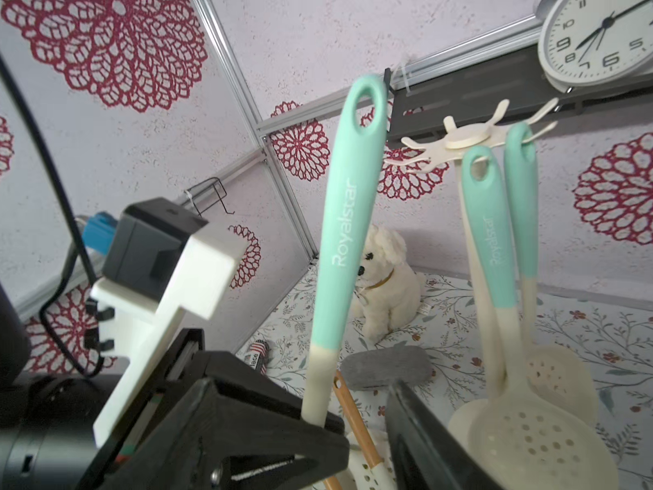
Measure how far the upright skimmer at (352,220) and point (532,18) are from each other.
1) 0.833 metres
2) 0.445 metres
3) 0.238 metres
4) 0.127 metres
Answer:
2) 0.445 metres
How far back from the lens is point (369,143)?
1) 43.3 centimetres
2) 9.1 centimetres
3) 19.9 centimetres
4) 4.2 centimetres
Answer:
2) 9.1 centimetres
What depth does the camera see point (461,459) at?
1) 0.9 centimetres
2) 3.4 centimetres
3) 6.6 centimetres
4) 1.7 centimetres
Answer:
3) 6.6 centimetres
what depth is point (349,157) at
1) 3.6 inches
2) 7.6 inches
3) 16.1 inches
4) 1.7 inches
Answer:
1) 3.6 inches
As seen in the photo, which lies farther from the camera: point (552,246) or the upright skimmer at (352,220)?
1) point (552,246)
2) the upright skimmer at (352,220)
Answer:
1) point (552,246)
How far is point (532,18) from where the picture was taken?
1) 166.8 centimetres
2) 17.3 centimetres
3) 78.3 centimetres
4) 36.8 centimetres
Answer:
4) 36.8 centimetres
